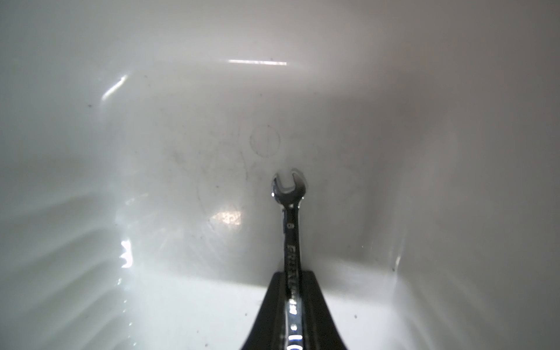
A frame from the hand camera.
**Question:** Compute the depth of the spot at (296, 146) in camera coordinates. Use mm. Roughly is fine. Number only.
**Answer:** 68

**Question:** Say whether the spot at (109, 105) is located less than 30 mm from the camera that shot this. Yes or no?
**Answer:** No

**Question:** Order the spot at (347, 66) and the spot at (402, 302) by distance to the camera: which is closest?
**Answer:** spot at (347, 66)

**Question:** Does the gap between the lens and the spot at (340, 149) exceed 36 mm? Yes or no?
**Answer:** Yes

